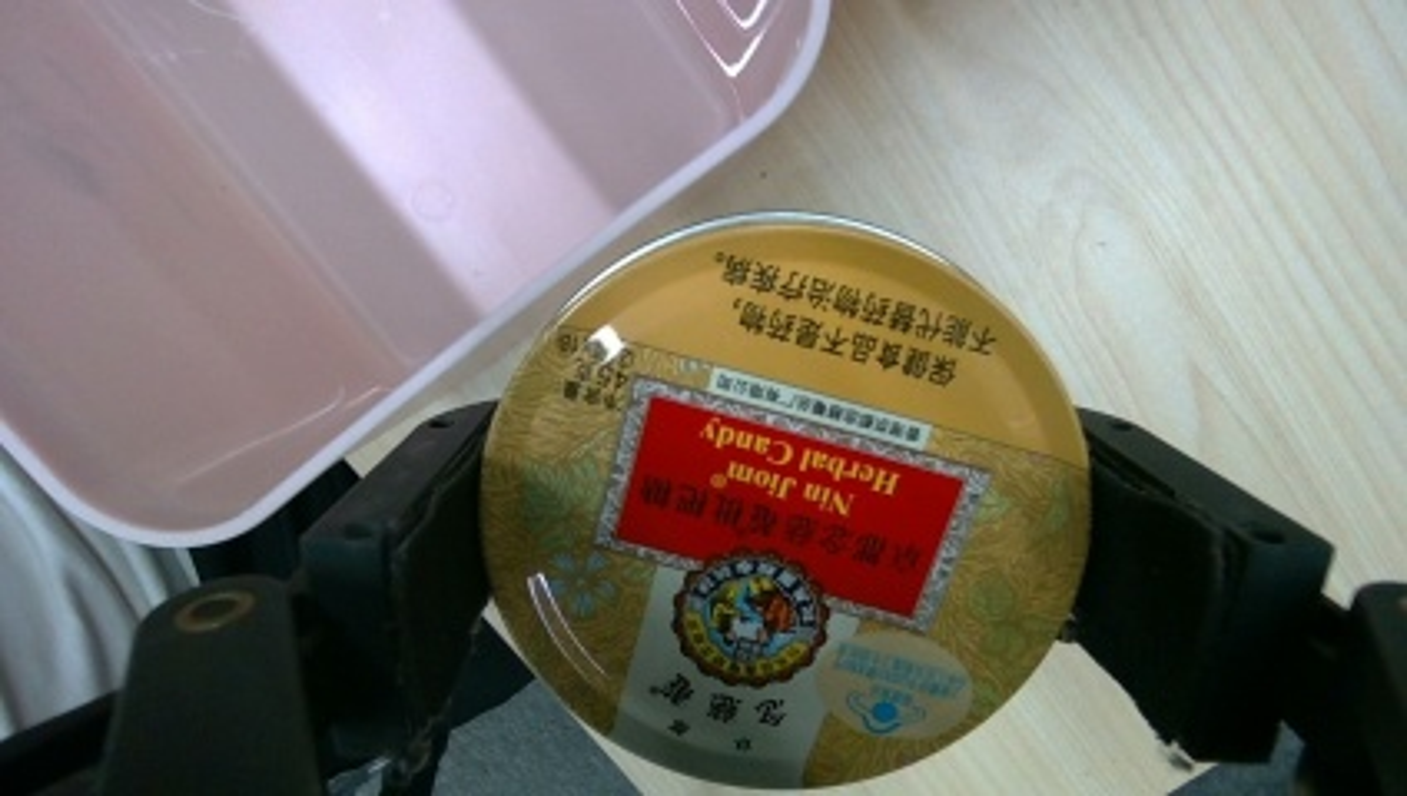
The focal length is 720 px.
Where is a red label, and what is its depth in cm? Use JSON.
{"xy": [741, 485], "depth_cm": 7.0}
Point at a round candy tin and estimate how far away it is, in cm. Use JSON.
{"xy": [788, 465], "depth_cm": 6.9}
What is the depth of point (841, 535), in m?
0.071
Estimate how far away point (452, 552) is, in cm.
7.2
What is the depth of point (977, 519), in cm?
7.0
